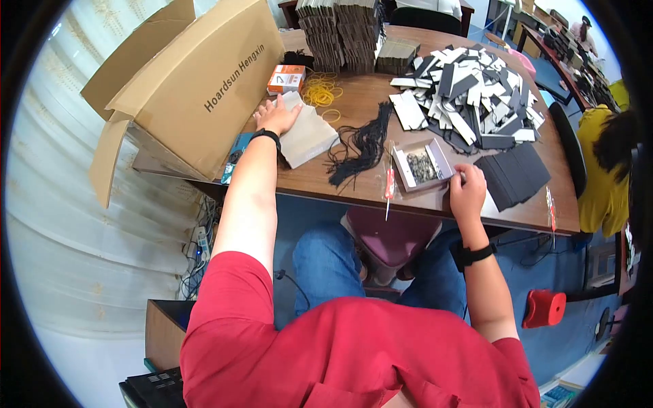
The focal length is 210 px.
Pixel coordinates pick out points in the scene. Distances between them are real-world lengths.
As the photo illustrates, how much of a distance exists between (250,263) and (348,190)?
0.271 meters

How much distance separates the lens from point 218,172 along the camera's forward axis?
51.7 centimetres

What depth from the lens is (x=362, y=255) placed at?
2.642 ft

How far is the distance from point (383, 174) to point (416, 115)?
186 millimetres

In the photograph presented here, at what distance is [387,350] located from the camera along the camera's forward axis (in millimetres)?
180

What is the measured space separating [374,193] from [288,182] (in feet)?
0.623

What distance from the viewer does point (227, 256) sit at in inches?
8.19

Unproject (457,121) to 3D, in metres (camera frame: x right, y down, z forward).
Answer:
(0.314, -0.182, 0.408)

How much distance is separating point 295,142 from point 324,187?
0.130 meters

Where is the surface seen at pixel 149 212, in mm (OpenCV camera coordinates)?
(-919, 80, 801)

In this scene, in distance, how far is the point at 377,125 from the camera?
1.561ft

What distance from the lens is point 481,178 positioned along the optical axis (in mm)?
325

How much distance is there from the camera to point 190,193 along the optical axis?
3.854ft

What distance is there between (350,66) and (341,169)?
37.5cm

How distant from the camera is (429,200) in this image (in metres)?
0.388

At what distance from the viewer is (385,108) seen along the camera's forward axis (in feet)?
1.616

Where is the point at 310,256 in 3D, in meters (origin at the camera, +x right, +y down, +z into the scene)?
(-0.040, 0.151, 0.524)

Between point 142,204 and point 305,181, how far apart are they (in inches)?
37.97
